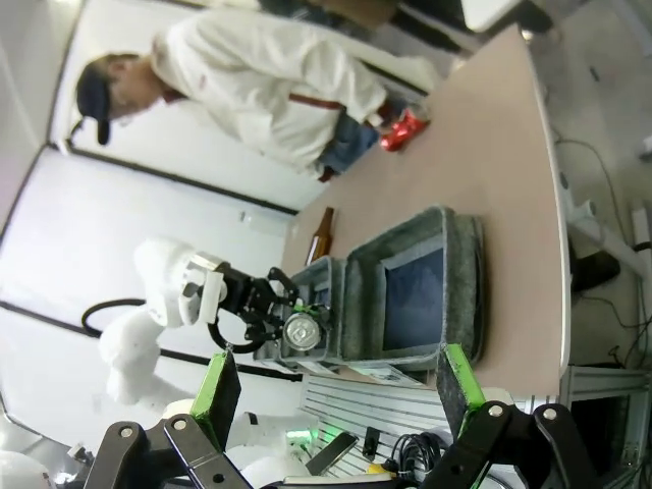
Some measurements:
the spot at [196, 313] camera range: 61.2 cm
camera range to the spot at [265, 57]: 79.8 cm
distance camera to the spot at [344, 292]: 70.4 cm
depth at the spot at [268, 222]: 194.8 cm
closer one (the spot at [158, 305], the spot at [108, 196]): the spot at [158, 305]
